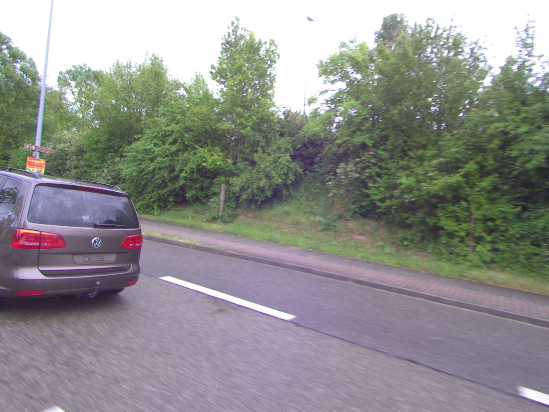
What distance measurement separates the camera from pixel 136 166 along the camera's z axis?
18.1 m

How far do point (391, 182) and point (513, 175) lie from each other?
3819mm

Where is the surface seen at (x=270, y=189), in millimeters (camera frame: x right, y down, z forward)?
(-174, -750, 15656)

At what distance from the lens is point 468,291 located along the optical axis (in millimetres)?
7903

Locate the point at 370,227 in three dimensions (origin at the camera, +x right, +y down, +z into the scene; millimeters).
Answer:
(3857, 824, 13469)

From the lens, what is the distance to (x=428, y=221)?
11292 mm

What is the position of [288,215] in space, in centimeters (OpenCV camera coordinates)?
(63, 42, 1536)

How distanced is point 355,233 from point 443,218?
3537 mm

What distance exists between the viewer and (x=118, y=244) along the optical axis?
393cm

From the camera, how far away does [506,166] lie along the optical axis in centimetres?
1017

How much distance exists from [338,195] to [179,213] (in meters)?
8.30

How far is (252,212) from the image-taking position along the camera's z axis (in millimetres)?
16271

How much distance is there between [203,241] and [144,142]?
9.59 meters

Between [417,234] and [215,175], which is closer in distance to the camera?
[417,234]

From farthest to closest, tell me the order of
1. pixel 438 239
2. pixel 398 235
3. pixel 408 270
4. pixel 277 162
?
pixel 277 162, pixel 398 235, pixel 438 239, pixel 408 270

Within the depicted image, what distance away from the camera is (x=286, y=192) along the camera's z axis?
15924 mm

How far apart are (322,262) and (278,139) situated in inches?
352

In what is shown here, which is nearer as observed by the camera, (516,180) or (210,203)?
(516,180)

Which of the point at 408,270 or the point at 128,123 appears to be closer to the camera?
the point at 408,270

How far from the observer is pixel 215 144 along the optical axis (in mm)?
18434

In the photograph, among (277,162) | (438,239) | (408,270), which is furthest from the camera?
(277,162)

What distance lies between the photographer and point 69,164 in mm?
23451

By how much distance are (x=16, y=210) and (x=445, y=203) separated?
36.9ft
